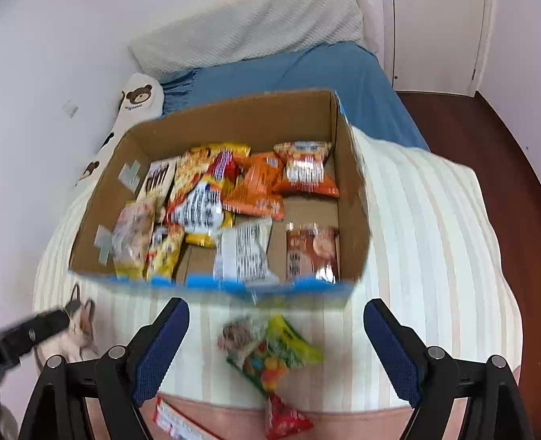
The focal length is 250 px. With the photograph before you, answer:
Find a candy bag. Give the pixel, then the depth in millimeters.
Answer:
(269,352), 234 millimeters

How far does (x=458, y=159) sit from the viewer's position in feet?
3.72

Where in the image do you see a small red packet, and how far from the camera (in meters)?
[285,419], 0.204 meters

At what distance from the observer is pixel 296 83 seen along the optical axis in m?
1.02

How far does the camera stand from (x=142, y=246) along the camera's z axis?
0.28 metres

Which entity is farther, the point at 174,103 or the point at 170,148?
the point at 174,103

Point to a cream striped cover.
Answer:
(429, 250)

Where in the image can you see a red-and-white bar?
(193,438)

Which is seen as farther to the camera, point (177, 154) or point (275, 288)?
point (177, 154)

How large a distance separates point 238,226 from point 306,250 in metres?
0.08

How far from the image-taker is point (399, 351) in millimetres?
69

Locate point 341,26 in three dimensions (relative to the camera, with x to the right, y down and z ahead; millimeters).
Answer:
(411, -1170, 1094)

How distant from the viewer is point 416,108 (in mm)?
1408

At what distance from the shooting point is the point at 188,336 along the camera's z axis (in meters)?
0.27

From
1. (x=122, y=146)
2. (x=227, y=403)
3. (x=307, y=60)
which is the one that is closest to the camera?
(x=227, y=403)

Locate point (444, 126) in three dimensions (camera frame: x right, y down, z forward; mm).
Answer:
(1166, -653, 1277)

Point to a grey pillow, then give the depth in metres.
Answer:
(253, 26), 1.141 metres

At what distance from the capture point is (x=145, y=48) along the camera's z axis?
47.75 inches

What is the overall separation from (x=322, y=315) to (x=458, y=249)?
197mm

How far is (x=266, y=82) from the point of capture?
1090 millimetres

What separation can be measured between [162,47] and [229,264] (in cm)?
168.3

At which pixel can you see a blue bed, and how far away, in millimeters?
(297,74), 1066 millimeters

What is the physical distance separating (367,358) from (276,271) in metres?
0.14
